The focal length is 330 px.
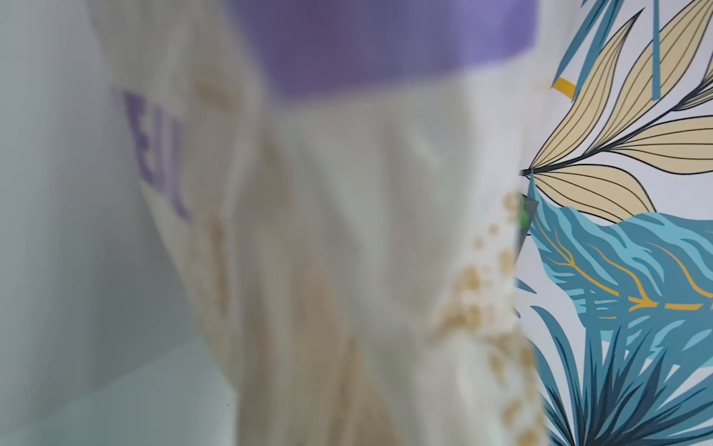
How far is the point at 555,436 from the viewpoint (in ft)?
2.041

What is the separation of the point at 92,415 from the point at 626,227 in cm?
70.1

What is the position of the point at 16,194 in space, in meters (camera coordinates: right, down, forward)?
(-0.123, -0.009, 0.120)

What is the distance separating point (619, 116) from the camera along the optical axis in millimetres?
555

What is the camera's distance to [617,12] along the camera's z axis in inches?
21.76

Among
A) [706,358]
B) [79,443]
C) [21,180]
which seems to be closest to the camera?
[21,180]

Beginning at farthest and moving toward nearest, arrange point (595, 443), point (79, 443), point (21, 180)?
point (595, 443) → point (79, 443) → point (21, 180)

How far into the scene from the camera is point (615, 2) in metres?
0.555

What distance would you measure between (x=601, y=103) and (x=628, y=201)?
0.514 feet

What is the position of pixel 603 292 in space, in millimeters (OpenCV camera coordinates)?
(424, 112, 574)

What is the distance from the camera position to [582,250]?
1.937 feet

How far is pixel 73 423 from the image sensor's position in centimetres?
15.8

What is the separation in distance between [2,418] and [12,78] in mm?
130

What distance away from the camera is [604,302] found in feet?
1.884

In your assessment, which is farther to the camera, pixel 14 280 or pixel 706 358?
pixel 706 358

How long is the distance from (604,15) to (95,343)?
759mm

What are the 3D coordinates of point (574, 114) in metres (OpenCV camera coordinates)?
(0.375, -0.173, 0.591)

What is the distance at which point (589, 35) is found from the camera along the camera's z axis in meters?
0.575

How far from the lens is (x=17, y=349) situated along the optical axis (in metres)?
0.133

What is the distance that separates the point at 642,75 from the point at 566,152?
0.452 feet

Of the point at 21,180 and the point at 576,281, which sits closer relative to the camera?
the point at 21,180

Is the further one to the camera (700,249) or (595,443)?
(595,443)

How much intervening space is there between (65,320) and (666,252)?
28.40 inches
